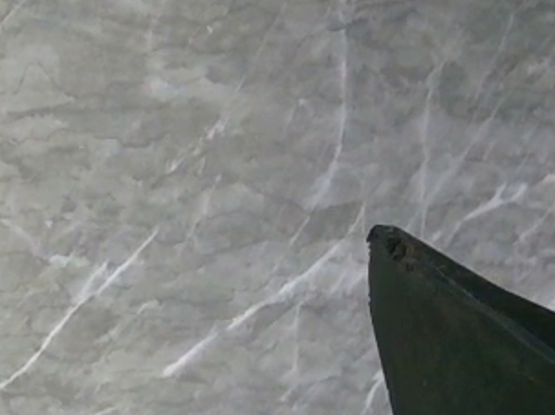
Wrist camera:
the surface at x=447, y=8 → the surface at x=22, y=298 length (millimeters)	182
lens-to-surface at x=22, y=298 distance (millimeters)	274
spatial distance the surface at x=387, y=346 to the surface at x=337, y=167 (millimeters)	158
depth reading for the surface at x=469, y=159 (millimeters)	309
camera depth of the surface at x=337, y=167 (millimeters)	294
the surface at x=48, y=216 farther than the surface at x=387, y=346 by (millimeters)	127
camera depth of the surface at x=447, y=8 (millimeters)	288
